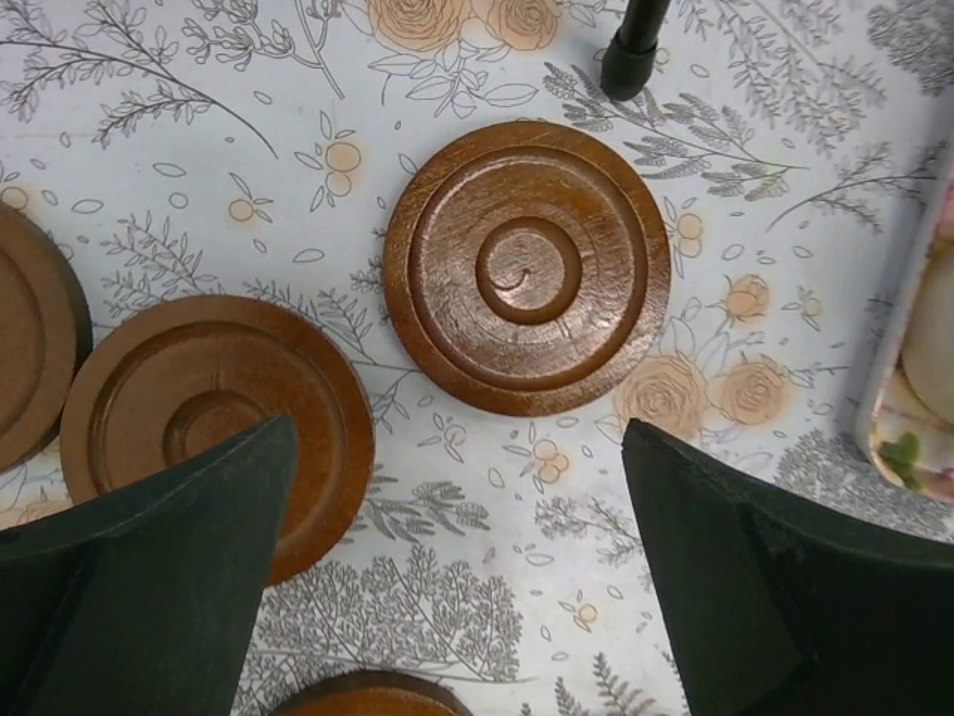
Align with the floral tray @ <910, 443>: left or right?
That's right.
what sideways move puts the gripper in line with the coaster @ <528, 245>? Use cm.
Something like 2.5 centimeters to the right.
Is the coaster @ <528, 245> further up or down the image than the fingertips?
The coaster @ <528, 245> is further up in the image.
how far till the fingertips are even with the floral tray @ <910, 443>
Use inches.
Estimated 2.1 inches.
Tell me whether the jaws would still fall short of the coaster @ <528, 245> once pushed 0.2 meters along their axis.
Nope
